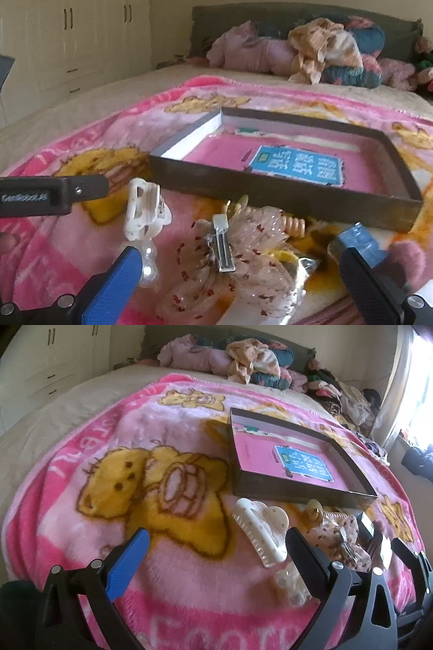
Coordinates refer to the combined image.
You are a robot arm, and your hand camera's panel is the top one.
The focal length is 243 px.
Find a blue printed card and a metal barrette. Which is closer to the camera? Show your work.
Blue printed card: at (297, 166), depth ≈ 31.7 cm
Metal barrette: at (223, 243), depth ≈ 15.7 cm
Compare the depths: 15.7 < 31.7
Closer: metal barrette
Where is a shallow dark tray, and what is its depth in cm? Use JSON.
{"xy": [283, 192], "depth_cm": 22.7}
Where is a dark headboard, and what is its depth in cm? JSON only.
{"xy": [283, 18], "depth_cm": 174.8}
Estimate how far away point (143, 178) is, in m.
0.291
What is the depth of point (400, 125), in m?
0.521
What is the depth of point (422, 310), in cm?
5.5
